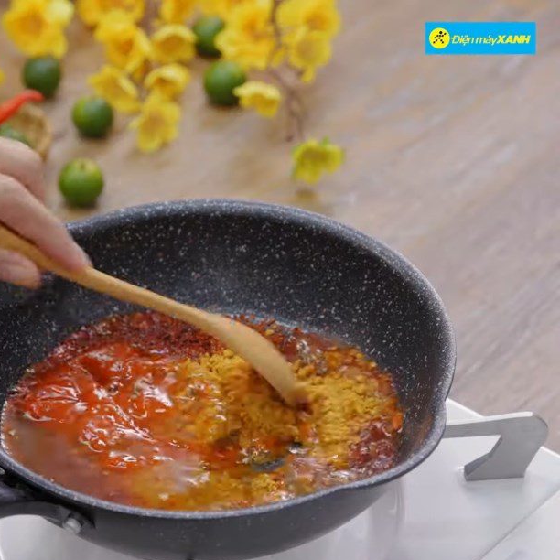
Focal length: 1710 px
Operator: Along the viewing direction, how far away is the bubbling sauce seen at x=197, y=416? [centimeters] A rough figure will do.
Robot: Its depth is about 85 cm.
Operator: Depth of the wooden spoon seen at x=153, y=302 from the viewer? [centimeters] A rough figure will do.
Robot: About 81 cm from the camera.
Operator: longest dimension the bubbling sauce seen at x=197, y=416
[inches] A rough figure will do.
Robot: Roughly 8 in.
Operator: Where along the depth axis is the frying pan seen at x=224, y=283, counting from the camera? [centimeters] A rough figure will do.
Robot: 94 cm, roughly.
